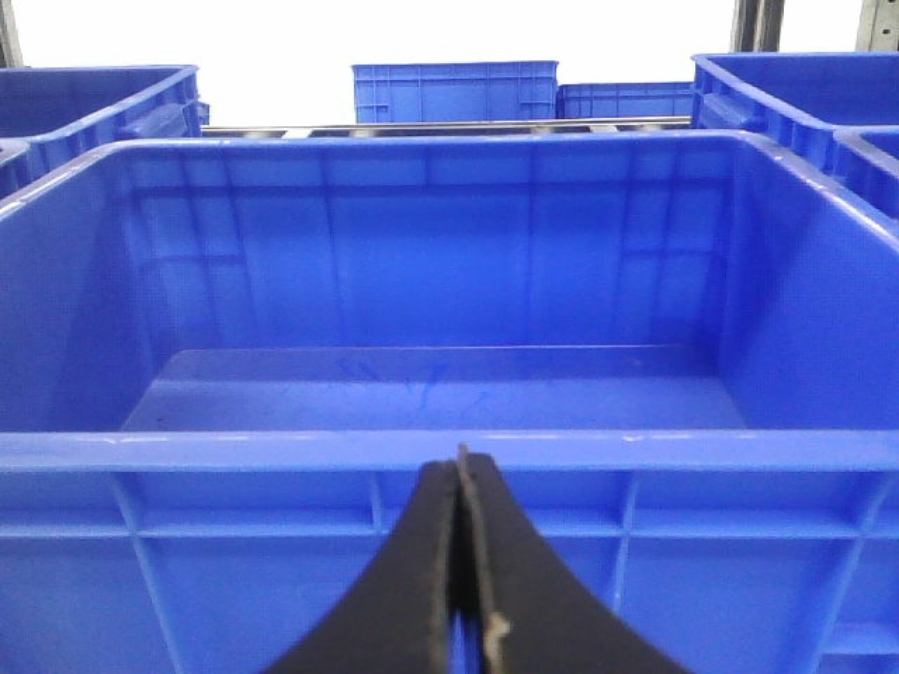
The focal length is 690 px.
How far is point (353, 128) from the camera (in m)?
1.131
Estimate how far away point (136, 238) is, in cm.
47.2
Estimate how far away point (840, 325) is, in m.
0.333
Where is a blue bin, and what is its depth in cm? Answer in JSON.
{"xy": [426, 91], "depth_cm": 145.4}
